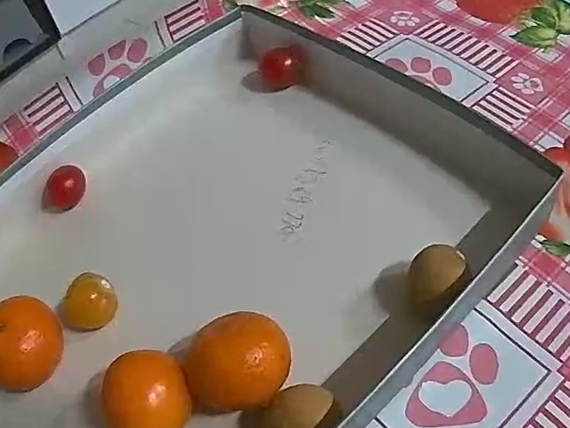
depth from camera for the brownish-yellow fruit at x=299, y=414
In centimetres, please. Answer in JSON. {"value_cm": 18.1}
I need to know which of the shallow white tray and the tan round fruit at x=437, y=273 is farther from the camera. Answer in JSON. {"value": "shallow white tray"}
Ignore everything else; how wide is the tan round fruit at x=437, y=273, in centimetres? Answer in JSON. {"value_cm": 2.7}
